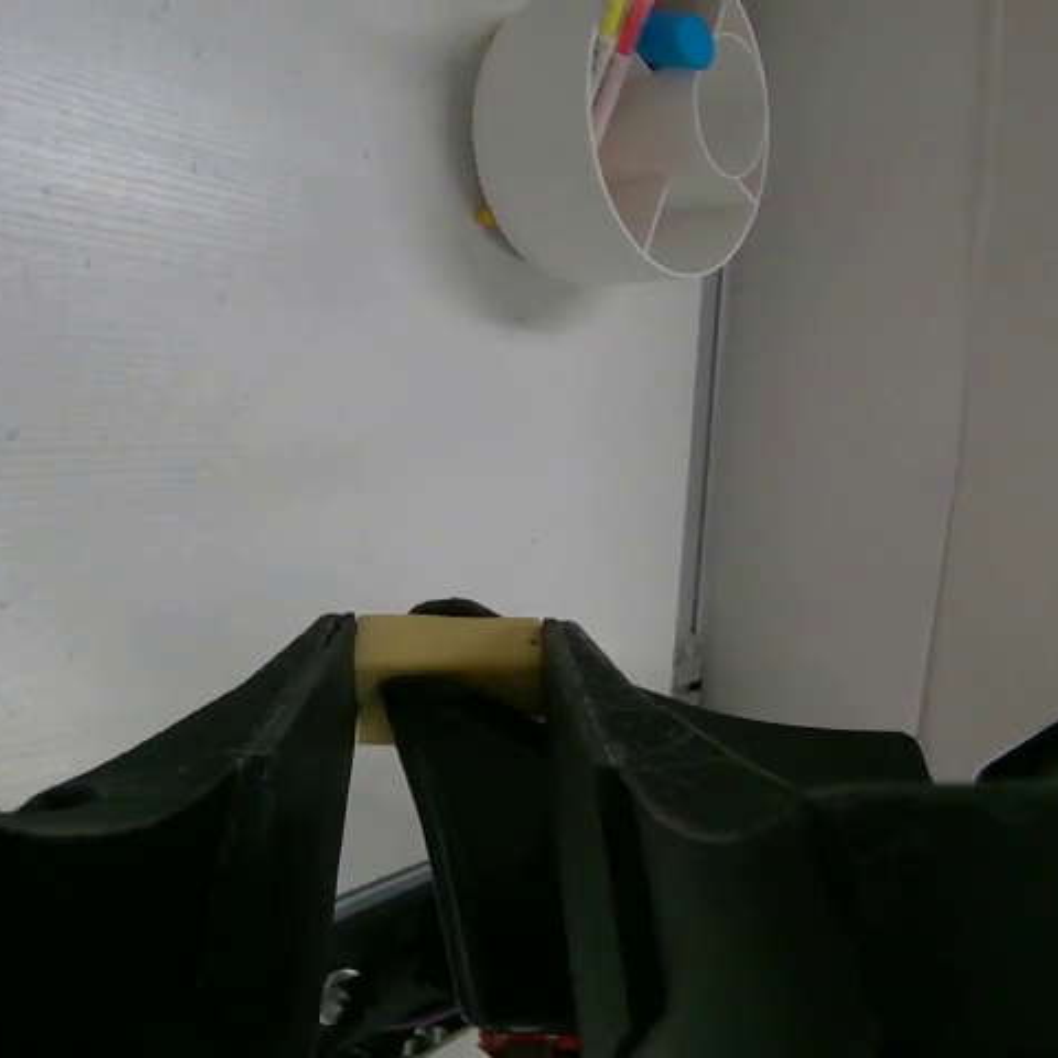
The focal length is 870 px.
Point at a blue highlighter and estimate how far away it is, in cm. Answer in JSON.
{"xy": [677, 42], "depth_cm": 36.2}
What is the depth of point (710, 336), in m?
0.65
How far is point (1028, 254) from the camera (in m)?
0.54
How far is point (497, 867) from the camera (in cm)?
16.3
